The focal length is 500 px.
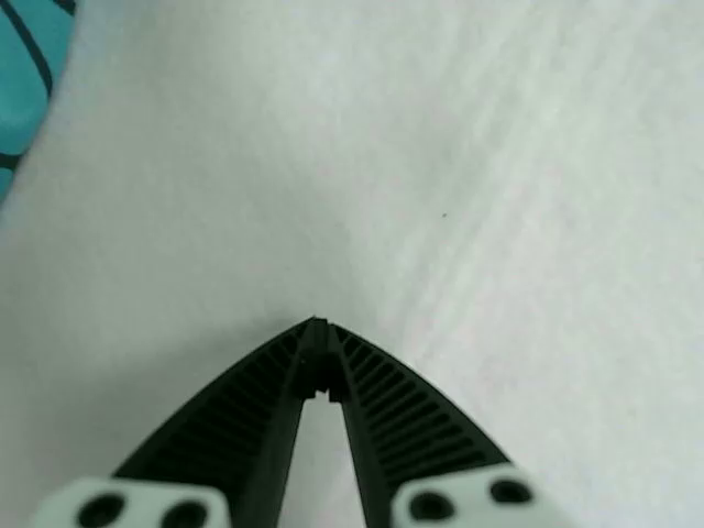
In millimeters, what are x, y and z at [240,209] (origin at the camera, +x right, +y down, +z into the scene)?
(-30, -15, 134)

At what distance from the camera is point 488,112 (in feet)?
0.410

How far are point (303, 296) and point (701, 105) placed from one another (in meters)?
0.109

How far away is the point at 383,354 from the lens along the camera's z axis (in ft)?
0.362

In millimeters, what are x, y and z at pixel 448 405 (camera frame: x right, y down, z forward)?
(18, 27, 95)

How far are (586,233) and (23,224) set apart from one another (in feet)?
0.500

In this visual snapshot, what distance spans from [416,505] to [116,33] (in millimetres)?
136

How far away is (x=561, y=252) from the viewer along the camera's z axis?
125 mm

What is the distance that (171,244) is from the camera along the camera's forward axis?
0.136 metres

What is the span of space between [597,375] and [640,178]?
0.050 m

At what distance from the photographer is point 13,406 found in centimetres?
14.5

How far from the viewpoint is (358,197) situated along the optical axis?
0.130m

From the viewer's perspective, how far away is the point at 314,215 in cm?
13.2

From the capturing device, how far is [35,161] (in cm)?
13.9

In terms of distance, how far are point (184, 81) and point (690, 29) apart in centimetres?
12.7

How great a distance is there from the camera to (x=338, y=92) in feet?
0.423

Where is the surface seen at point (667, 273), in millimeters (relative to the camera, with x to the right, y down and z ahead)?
(77, 2, 122)

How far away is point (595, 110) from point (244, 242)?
0.311ft
